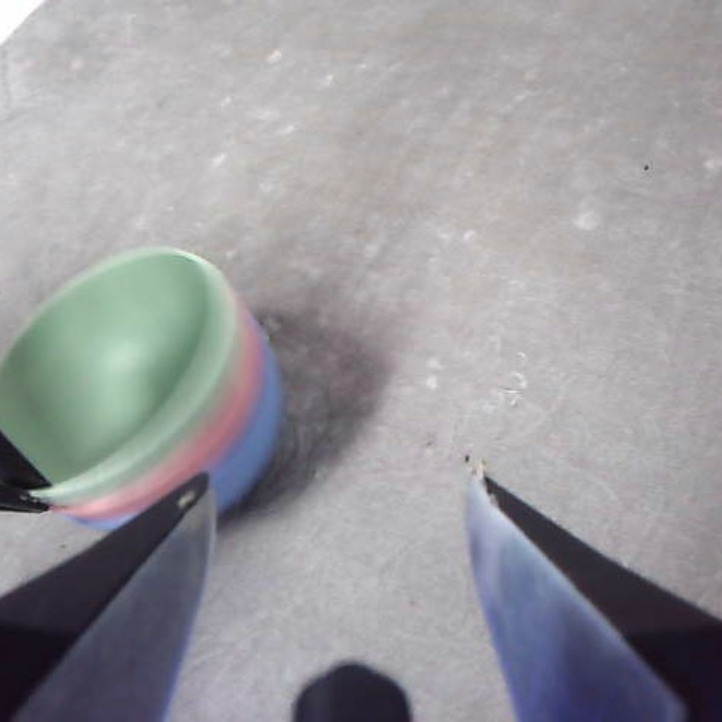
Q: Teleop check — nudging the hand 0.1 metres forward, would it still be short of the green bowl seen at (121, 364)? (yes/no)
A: yes
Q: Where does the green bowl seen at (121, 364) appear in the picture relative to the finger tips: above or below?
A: above
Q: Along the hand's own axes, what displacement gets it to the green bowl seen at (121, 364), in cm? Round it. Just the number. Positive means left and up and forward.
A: (13, -8, 26)
